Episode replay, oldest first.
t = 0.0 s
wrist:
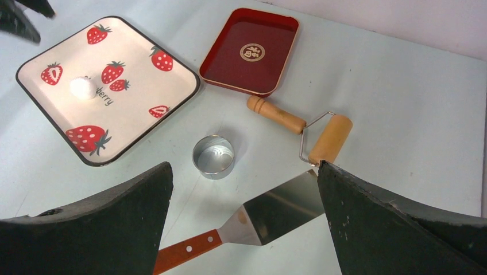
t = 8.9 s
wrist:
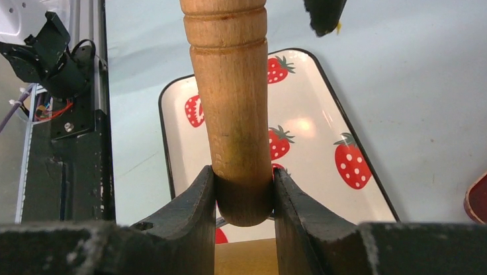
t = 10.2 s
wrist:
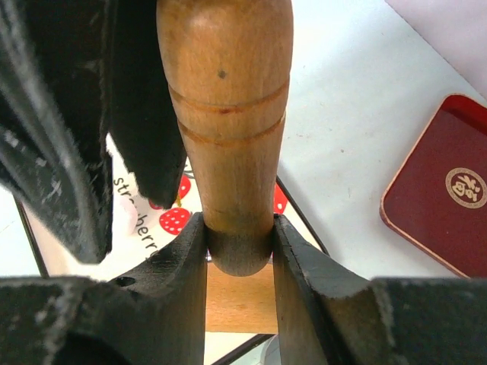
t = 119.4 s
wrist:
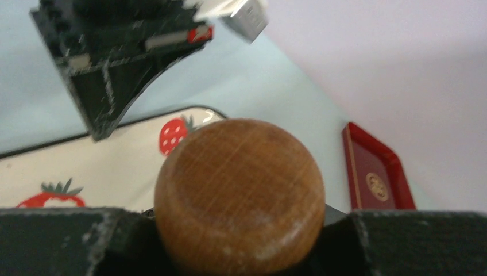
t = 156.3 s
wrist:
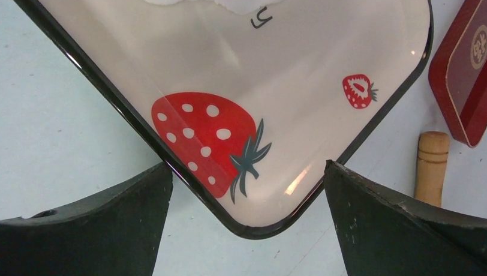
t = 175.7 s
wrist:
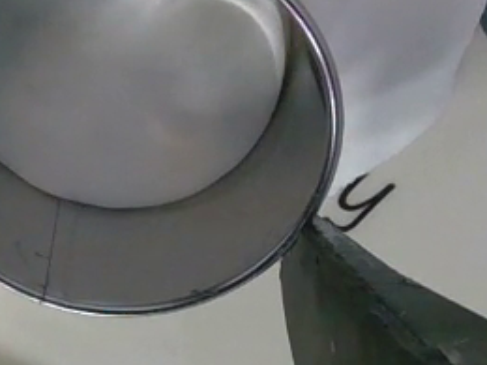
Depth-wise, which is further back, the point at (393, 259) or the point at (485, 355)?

The point at (393, 259).

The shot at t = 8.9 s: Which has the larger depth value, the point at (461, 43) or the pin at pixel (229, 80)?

The point at (461, 43).

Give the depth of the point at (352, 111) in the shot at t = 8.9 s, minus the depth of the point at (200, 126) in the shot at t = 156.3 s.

0.271 meters.

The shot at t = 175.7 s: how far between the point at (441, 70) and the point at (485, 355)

0.087 meters.

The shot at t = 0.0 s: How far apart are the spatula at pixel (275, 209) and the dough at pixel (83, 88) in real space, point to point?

0.452 meters.

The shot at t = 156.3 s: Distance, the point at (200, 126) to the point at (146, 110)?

0.032 meters.

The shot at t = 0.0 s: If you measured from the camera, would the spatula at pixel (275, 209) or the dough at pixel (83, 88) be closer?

The spatula.

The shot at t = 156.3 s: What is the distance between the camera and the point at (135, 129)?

0.135 meters.

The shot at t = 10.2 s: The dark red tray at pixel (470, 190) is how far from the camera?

0.414 meters.

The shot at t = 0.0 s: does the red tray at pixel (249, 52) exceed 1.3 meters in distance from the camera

No.

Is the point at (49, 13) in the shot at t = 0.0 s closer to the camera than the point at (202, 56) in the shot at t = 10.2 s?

No.

